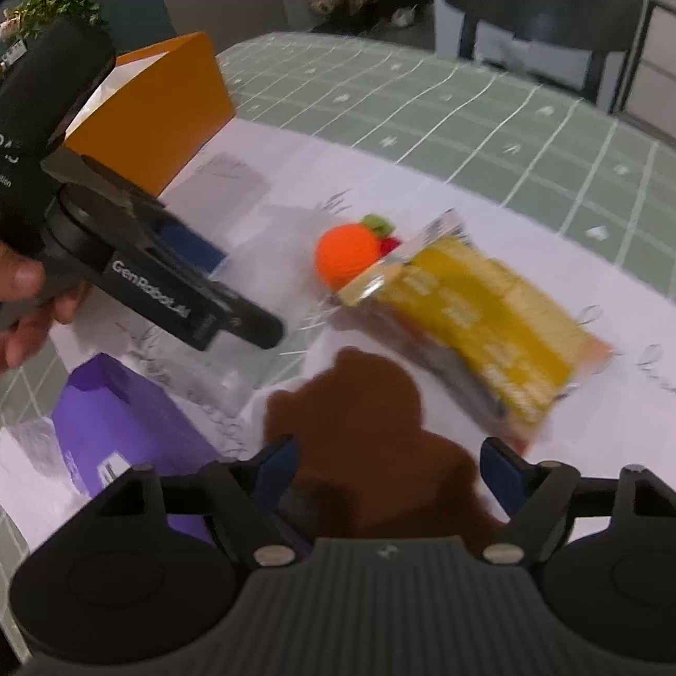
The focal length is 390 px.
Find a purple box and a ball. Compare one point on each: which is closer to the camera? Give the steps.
Purple box: at (114, 421), depth ~ 13.2 cm
Ball: at (345, 249), depth ~ 21.3 cm
Comparison: 13.2 < 21.3
Answer: purple box
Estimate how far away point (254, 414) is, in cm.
21.3
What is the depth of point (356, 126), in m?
0.321
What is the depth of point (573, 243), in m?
0.247
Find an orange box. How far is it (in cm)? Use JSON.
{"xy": [160, 118], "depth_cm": 26.8}
